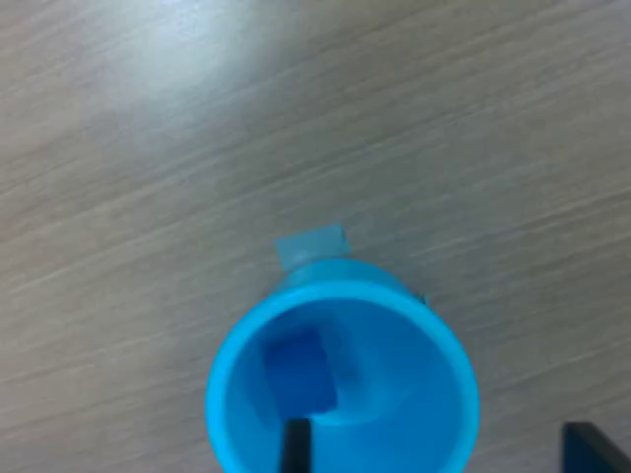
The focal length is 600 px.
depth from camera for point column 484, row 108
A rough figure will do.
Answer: roughly 27 cm
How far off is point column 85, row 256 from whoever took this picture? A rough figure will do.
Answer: roughly 29 cm
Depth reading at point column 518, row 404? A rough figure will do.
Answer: roughly 30 cm
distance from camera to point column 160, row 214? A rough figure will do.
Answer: roughly 29 cm
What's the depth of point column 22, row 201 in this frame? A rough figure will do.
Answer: roughly 29 cm
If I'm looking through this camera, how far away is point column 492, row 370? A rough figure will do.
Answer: roughly 29 cm
